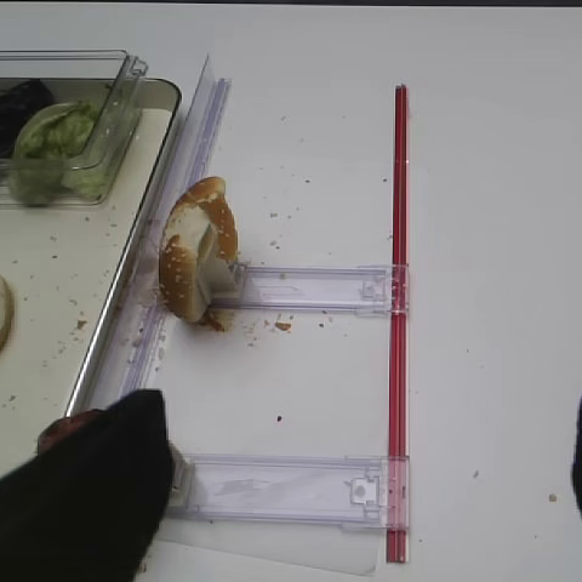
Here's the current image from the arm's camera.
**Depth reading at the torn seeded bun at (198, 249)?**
About 33.6 cm

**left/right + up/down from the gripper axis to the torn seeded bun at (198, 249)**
9.8 cm to the left; 3.7 cm down

